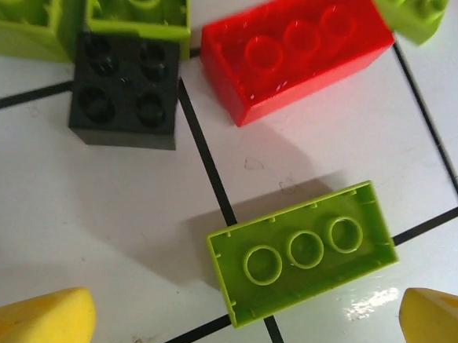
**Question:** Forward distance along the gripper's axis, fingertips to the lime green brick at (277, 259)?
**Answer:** 1.5 centimeters

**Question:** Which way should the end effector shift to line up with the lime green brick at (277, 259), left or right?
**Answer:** right

